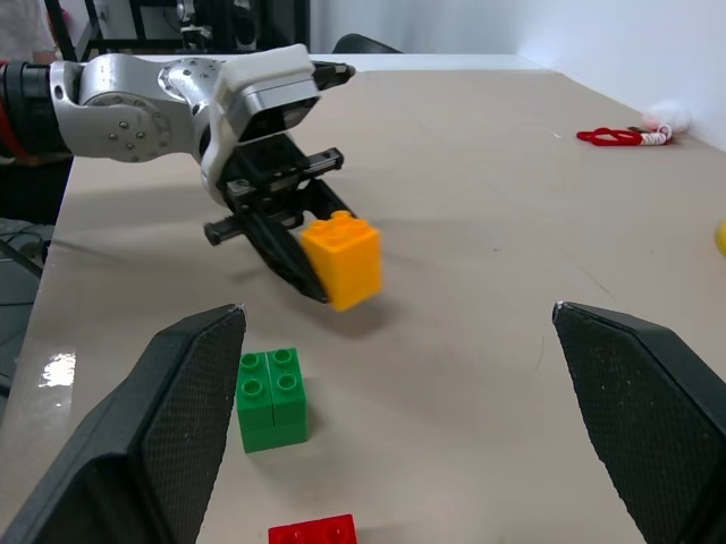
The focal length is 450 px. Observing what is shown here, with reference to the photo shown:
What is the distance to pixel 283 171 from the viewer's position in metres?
0.27

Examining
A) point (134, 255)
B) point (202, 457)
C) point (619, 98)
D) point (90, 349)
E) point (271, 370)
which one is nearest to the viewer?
point (202, 457)

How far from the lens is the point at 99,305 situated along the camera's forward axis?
283mm

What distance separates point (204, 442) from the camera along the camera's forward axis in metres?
0.07

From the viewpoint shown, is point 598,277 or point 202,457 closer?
point 202,457

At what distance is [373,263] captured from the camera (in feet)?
0.86

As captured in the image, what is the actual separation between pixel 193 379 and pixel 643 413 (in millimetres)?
72

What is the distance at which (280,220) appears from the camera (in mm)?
294

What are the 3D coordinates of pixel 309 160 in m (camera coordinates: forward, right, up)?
(0.288, -0.031, 0.071)

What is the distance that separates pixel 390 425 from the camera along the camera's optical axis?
0.758ft

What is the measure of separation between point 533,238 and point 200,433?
1.184 feet

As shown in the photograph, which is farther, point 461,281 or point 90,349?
point 461,281

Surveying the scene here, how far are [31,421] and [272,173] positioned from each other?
0.18m

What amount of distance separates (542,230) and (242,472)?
0.31 meters

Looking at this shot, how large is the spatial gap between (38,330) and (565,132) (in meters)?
0.62

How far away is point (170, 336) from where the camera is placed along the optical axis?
76mm

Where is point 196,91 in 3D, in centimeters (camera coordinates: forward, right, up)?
(28.4, -10.2, 11.4)

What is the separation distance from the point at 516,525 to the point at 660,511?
14.7 cm

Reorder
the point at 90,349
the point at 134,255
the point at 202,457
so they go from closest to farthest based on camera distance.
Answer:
the point at 202,457, the point at 90,349, the point at 134,255

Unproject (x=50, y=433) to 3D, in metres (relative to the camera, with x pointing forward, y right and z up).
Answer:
(0.215, -0.148, -0.078)

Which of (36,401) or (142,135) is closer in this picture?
(36,401)

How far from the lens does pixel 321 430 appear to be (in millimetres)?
227

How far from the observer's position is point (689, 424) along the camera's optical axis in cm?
6.2
